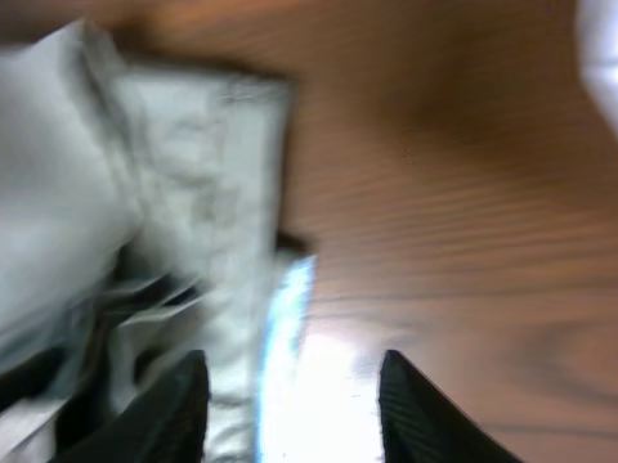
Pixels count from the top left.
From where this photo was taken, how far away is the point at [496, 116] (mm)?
The point at [496, 116] sits about 205 millimeters away.
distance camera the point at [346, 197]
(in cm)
About 22 centimeters.
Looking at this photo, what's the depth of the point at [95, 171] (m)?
The point at [95, 171] sits about 0.25 meters away.
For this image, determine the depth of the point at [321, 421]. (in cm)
Approximately 23 centimeters.
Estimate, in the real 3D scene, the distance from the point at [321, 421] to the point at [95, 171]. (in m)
Approximately 0.20 meters.
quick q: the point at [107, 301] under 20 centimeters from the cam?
no
